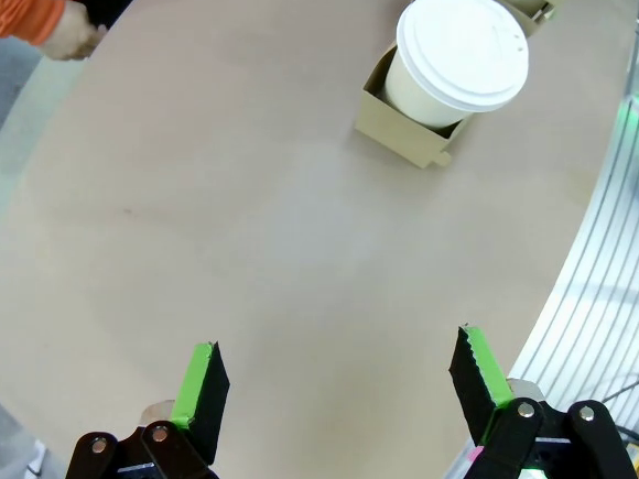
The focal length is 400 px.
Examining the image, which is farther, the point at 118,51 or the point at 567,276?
the point at 567,276

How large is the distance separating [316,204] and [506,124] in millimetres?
227

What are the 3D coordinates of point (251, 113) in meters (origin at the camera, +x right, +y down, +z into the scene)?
(-0.070, -0.130, 0.397)

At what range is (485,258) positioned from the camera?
0.384 meters

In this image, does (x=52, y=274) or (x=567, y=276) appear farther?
(x=567, y=276)

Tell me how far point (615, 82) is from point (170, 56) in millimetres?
565

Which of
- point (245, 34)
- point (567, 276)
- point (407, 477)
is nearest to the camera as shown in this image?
point (407, 477)

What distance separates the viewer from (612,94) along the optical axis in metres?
0.398

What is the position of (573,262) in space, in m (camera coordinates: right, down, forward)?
(0.387, 0.034, 0.524)

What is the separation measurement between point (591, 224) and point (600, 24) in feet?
1.010

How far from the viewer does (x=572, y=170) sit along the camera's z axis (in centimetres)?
39.0

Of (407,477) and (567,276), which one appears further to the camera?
(567,276)

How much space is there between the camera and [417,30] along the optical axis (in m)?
0.211

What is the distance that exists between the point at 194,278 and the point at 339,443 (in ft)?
0.735

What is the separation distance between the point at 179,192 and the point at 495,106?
1.005ft

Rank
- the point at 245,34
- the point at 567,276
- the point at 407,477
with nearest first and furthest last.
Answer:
the point at 407,477, the point at 245,34, the point at 567,276

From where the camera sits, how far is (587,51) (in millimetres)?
402

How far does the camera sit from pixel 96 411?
0.374 meters

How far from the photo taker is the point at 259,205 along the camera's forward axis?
0.390m

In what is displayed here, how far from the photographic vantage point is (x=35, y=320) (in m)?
0.382

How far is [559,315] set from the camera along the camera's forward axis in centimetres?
51.8

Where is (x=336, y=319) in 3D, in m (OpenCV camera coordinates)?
(0.017, 0.078, 0.381)

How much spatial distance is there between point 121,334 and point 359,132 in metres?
0.326
